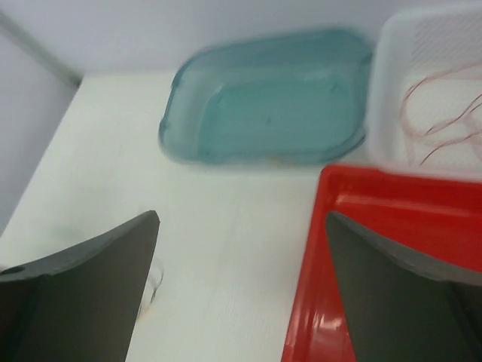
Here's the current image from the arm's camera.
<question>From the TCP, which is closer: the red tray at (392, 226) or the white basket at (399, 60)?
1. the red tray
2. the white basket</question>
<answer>1.</answer>
